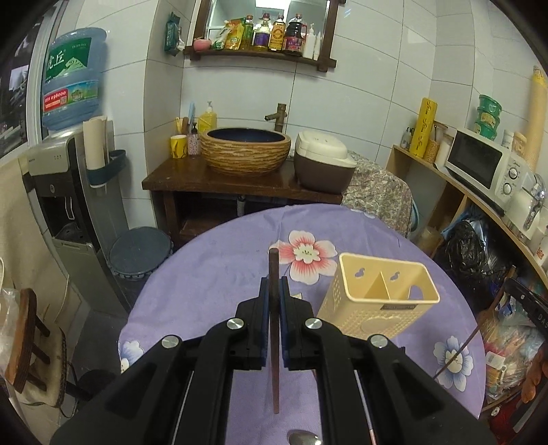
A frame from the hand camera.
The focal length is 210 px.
Which one's nearer, the spot at [233, 232] or the spot at [319, 59]?
The spot at [233, 232] is closest.

Kindly provide the distance between the spot at [132, 249] and the spot at [149, 338]. Roughly is fine.
0.63 metres or so.

How far away from the viewer does the spot at [183, 113] sit? Roughly is fine.
Close to 0.94 metres.

